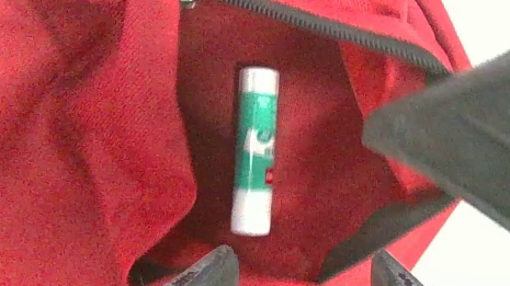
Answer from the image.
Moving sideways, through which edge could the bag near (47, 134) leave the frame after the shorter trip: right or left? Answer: left
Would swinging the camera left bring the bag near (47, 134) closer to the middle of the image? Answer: yes
